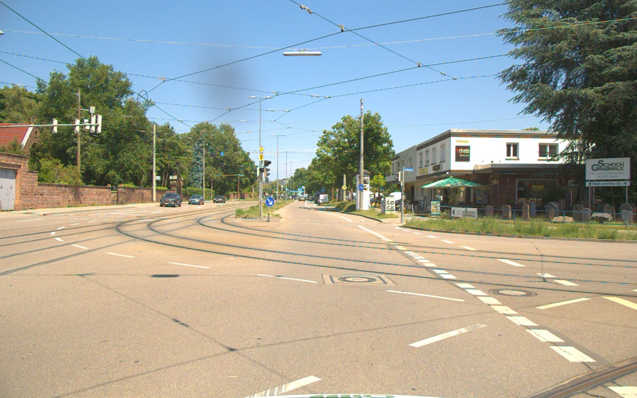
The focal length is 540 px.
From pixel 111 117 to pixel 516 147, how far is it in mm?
57062

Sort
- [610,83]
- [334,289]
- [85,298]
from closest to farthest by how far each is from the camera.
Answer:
[85,298] → [334,289] → [610,83]

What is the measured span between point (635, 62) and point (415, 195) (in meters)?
41.3

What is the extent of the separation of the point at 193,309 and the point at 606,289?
23.0 ft

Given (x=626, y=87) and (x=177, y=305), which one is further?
(x=626, y=87)

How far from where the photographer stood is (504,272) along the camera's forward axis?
1114cm

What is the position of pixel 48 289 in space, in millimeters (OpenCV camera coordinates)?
(-4128, 1336, 8038)

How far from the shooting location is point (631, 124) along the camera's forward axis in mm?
32871

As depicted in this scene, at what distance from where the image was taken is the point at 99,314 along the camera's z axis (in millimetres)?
6326

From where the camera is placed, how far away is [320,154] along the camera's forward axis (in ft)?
222

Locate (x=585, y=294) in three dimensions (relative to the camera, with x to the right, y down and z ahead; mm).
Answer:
(4195, 1501, 8576)

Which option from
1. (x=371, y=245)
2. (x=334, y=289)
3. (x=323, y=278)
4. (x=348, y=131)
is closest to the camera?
(x=334, y=289)

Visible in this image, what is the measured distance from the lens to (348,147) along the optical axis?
60.8 m

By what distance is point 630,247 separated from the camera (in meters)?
18.4

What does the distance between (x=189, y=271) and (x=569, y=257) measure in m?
10.1

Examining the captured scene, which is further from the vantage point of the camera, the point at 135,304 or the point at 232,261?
the point at 232,261

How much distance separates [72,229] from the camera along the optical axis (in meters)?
22.5

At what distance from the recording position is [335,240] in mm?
18779

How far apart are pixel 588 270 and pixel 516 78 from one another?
90.0 feet

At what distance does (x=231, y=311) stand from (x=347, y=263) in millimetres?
5749

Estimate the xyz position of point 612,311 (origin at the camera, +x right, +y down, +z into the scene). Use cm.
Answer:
(390, 149, 722)

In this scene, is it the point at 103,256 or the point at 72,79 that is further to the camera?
the point at 72,79

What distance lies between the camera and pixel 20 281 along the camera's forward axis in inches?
341
